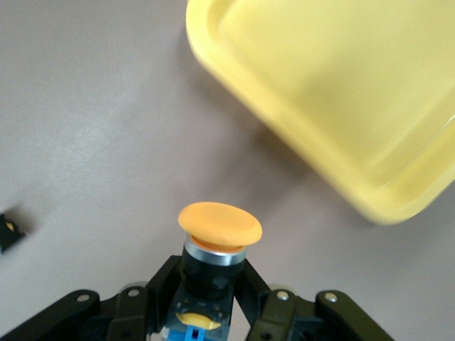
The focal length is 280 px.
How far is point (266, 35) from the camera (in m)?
0.223
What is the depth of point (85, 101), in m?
0.226
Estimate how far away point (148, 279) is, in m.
0.274
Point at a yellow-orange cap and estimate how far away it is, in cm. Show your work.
Pixel: (218, 226)
Opposite edges: (178, 217), (261, 231)
Span in the image = sqrt((261 - 178)^2 + (231 - 217)^2) = 84 px
Actual span ≈ 3.9 cm
Distance = focal length * actual span / span in the image = 280 * 3.9 / 84 = 13.0 cm
